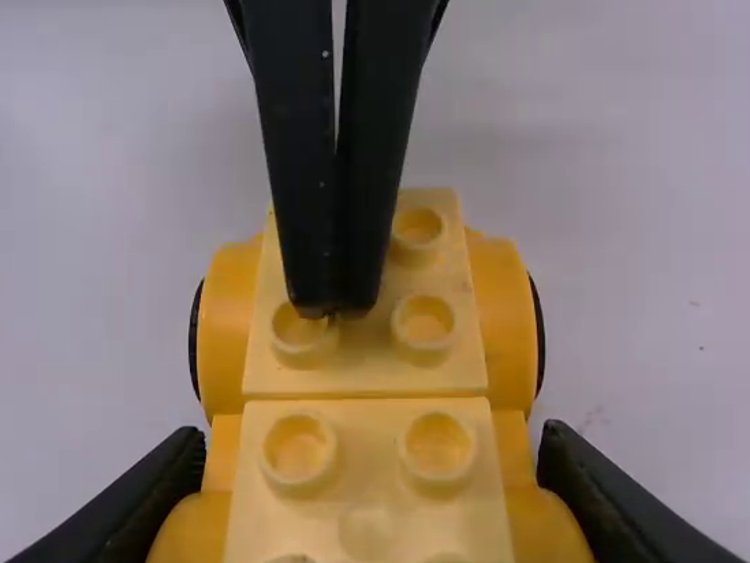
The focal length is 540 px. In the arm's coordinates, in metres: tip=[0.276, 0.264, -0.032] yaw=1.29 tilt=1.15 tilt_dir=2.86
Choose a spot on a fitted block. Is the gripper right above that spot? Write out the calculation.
Fitted block: at (362, 488)
Where the gripper would land: (370, 455)
Gap right in the image ≈ -0.001 m
Gap up in the image ≈ -0.015 m
Image right, in the arm's axes = (cos(yaw), sin(yaw)) = (cos(1.29), sin(1.29)) = (0.277, 0.961)
Image up, in the arm's axes = (-sin(yaw), cos(yaw)) = (-0.961, 0.277)
Move = gap right · image right + gap up · image up = -0.001 · (0.277, 0.961) + (-0.015) · (-0.961, 0.277) = (0.014, -0.005) m
Target = tip + move = (0.276, 0.264) + (0.014, -0.005) = (0.290, 0.259) m
Length of the move = √(0.014² + (-0.005)²) = 0.015 m
Lined up (within 0.02 m)? 0.015 < 0.02, so yes
